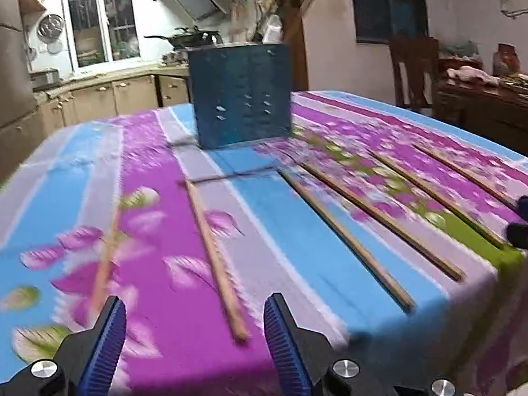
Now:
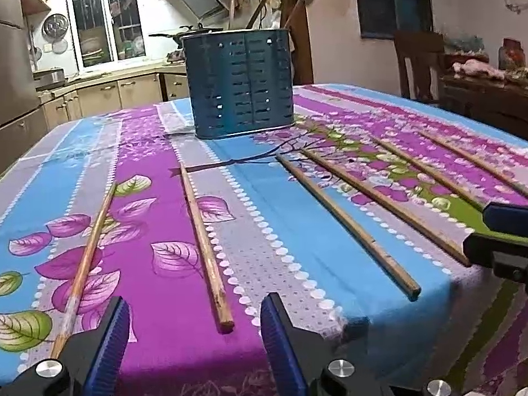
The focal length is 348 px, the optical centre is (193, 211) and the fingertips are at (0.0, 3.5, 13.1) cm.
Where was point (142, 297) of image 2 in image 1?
[159, 312]
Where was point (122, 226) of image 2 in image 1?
[134, 240]
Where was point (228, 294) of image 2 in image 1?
[240, 308]
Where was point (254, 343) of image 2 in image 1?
[267, 353]
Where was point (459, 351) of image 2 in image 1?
[452, 359]
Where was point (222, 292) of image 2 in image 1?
[235, 307]
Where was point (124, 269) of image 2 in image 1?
[140, 284]
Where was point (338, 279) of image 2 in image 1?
[340, 295]
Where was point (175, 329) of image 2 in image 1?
[193, 342]
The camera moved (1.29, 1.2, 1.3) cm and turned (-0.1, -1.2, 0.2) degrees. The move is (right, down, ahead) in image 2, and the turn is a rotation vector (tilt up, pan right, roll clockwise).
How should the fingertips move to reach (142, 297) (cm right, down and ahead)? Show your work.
Same point in image 1: (159, 312)
Lens distortion: small
Corrected for the turn = (159, 312) rotated by (0.1, 1.2, -0.2) degrees = (167, 311)
Parallax in x = 167 - 142 = 25 px
Pixels from centre = 167 - 193 = -26 px
Depth = (focal length * move right - pixels from centre * move ahead) / parallax = (348 * 1.29 - (-26) * 1.3) / 25 = (448.92 - (-33.8)) / 25 = 482.72 / 25 = 19.3 cm
Right of the camera = (x - centre x) * depth / focal length = (142 - 193) * 19.3 / 348 = -2.8 cm
Down from the camera = (y - centre y) * depth / focal length = (297 - 211) * 19.3 / 348 = 4.8 cm
From the fingertips = (right, down, depth) - fingertips = (-2.8, 4.8, 19.3) - (0.0, 3.5, 13.1) = (-2.8, 1.3, 6.2) cm
Would the fingertips close on that exact spot? no
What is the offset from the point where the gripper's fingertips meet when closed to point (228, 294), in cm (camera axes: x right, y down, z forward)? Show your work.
Same point in image 1: (240, 308)
Lens distortion: small
Corrected for the turn = (240, 308) rotated by (0.1, 1.2, -0.2) degrees = (248, 307)
Parallax in x = 248 - 228 = 20 px
Pixels from centre = 248 - 193 = 55 px
Depth = (focal length * move right - pixels from centre * move ahead) / parallax = (348 * 1.29 - 55 * 1.3) / 20 = (448.92 - 71.5) / 20 = 377.42 / 20 = 18.9 cm
Right of the camera = (x - centre x) * depth / focal length = (228 - 193) * 18.9 / 348 = 1.9 cm
Down from the camera = (y - centre y) * depth / focal length = (294 - 211) * 18.9 / 348 = 4.5 cm
From the fingertips = (right, down, depth) - fingertips = (1.9, 4.5, 18.9) - (0.0, 3.5, 13.1) = (1.9, 1.0, 5.8) cm
Would the fingertips close on that exact spot? no
